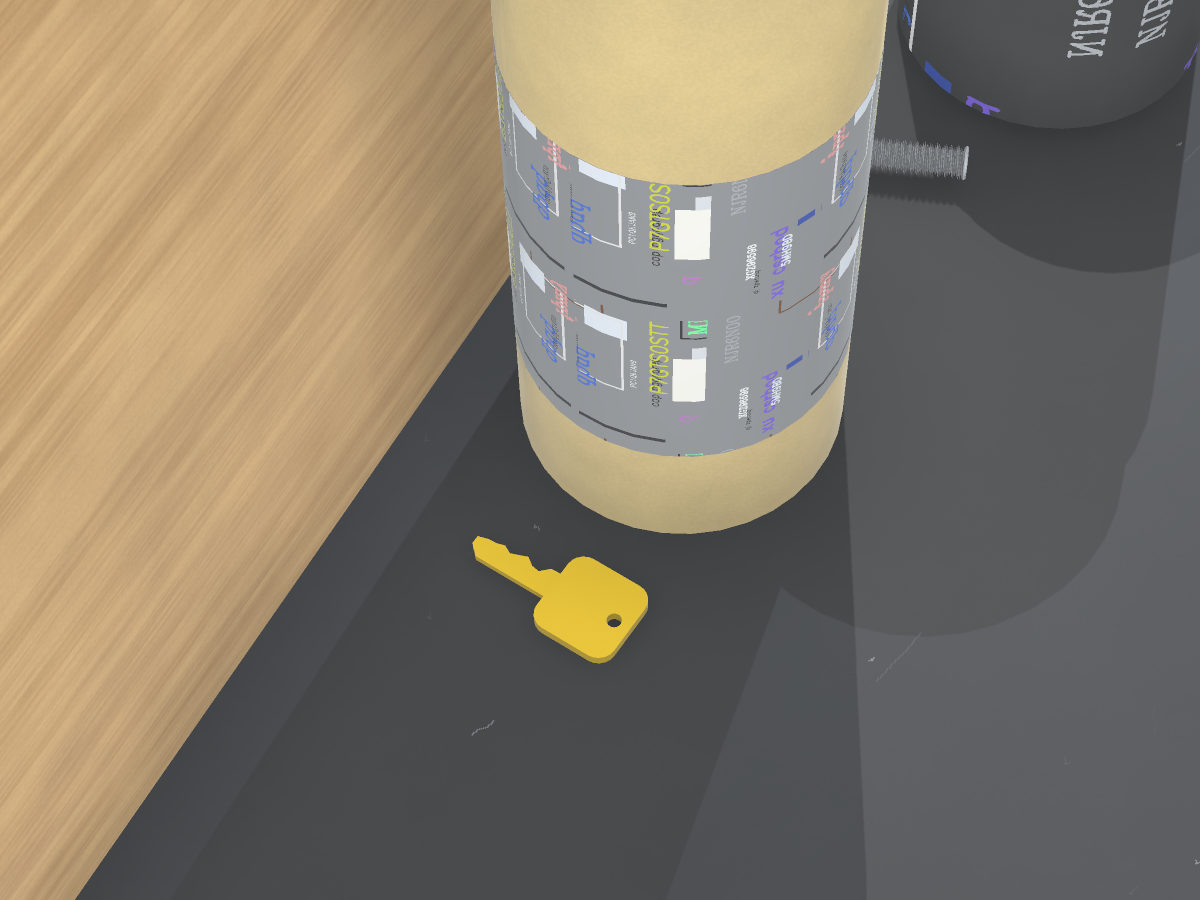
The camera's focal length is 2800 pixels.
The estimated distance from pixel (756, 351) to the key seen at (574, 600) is 9.6 centimetres.
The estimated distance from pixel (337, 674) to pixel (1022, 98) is 25.4 centimetres.
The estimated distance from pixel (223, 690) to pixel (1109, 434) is 24.6 centimetres.
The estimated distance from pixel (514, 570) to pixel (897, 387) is 11.8 centimetres.
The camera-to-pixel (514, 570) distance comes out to 73.2 centimetres.
